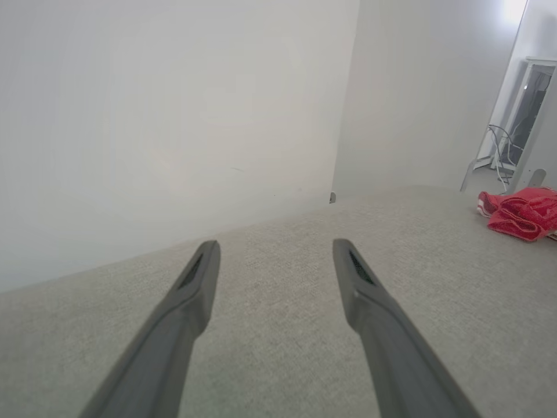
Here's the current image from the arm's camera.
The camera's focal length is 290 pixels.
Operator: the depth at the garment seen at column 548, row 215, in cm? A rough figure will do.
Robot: 32 cm
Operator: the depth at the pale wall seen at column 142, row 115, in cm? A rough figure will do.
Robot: 38 cm
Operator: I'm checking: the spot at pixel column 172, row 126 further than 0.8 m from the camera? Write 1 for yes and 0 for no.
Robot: 0
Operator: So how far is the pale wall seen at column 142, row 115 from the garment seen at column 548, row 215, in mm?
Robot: 526 mm
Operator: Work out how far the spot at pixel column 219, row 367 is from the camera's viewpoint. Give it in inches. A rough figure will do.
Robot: 7 in
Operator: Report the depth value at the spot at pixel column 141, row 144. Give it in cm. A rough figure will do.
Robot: 39 cm
